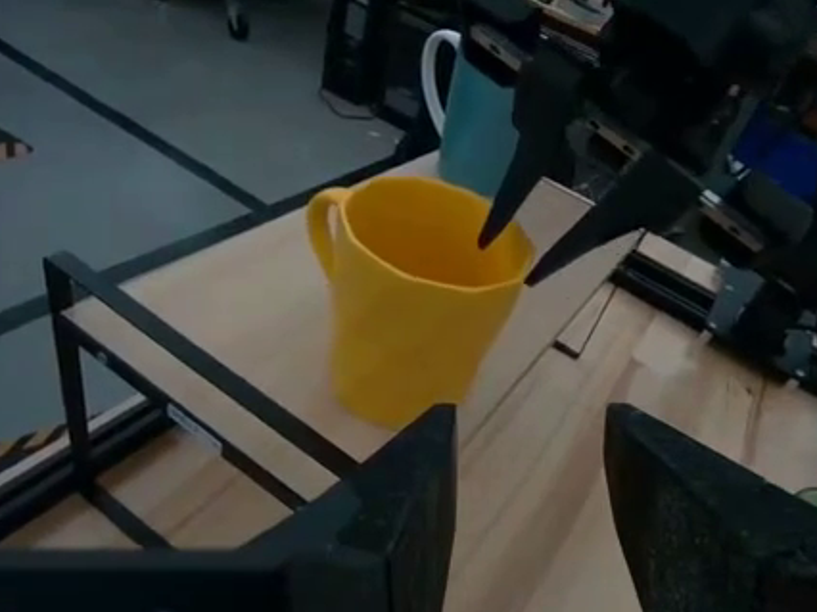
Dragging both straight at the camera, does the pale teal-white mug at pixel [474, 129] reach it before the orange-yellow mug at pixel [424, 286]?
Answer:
no
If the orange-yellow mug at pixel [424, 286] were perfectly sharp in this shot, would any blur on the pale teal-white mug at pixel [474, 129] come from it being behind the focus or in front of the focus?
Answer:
behind the focus
